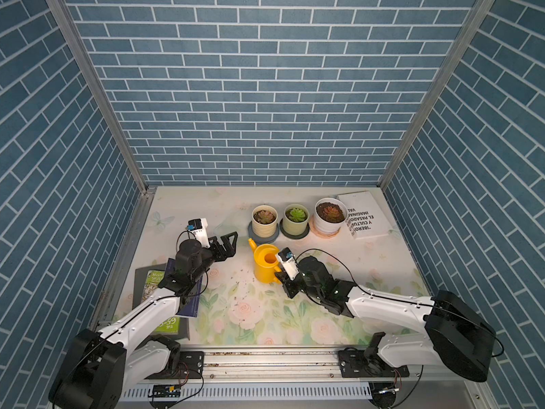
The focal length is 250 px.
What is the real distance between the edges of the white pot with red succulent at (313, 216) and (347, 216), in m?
0.154
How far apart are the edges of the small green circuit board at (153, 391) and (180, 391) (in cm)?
8.0
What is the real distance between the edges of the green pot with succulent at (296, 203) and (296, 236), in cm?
13.5
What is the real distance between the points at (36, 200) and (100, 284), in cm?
41.0
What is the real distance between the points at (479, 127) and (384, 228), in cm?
45.8
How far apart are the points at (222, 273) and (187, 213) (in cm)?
31.9
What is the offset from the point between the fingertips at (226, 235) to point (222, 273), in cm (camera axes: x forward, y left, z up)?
11.1, 2.5, -15.6
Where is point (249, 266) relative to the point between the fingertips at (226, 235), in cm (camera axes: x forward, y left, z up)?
12.5, -7.5, -13.1
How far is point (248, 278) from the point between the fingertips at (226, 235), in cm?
21.1
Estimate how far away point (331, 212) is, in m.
1.000
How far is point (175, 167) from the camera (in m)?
1.184
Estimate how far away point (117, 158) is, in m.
1.050
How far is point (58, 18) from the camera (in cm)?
71.8
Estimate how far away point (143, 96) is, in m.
0.924
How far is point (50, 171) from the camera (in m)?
0.695
